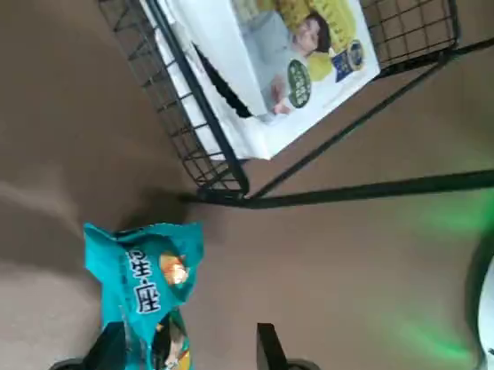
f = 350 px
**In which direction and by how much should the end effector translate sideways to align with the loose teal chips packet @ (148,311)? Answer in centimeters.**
left 1.4 cm

